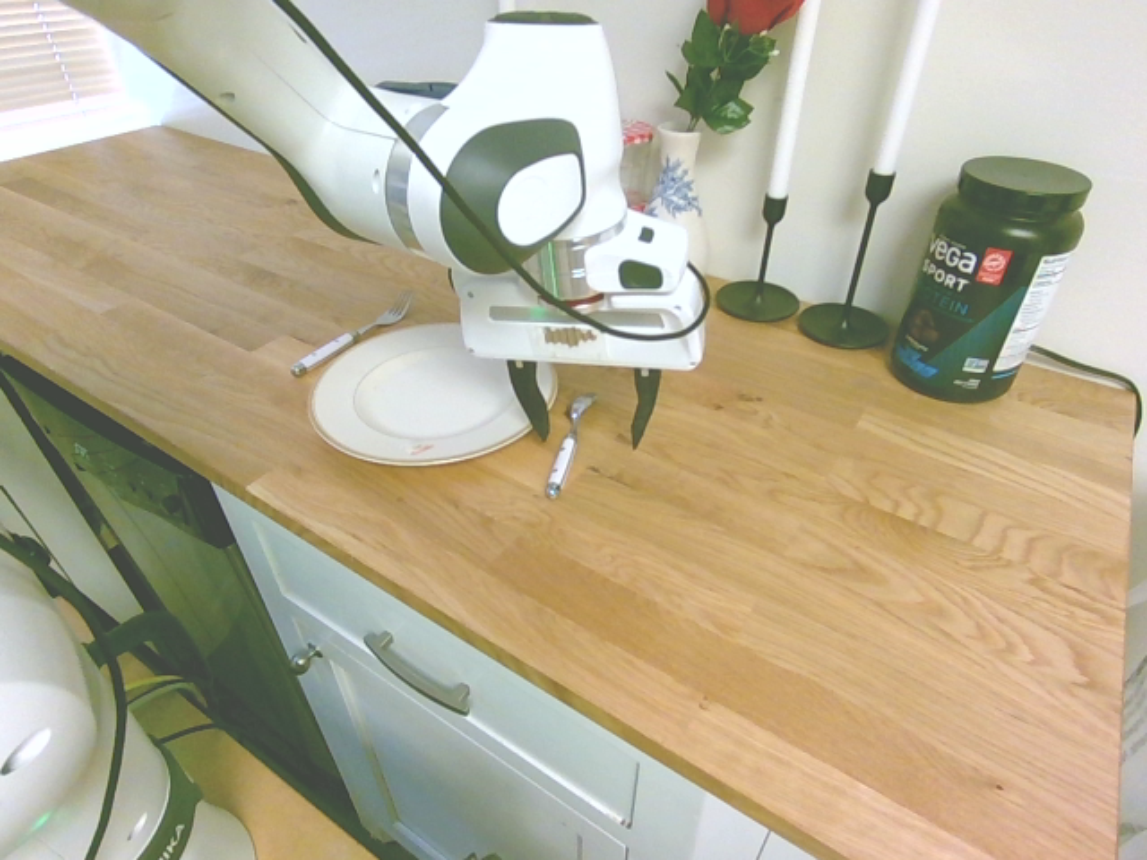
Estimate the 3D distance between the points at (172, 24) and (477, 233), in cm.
16.0
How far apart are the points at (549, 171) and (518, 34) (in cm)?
8.0
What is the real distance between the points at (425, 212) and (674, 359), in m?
0.24
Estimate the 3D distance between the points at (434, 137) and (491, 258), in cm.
7.1
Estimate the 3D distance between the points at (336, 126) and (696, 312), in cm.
27.0
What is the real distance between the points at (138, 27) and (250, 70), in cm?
8.8
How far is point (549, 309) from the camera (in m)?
0.55
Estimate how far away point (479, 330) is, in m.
0.58
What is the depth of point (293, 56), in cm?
38.5
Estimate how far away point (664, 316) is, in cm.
52.4
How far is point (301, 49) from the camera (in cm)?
38.9
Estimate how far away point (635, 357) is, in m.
0.56
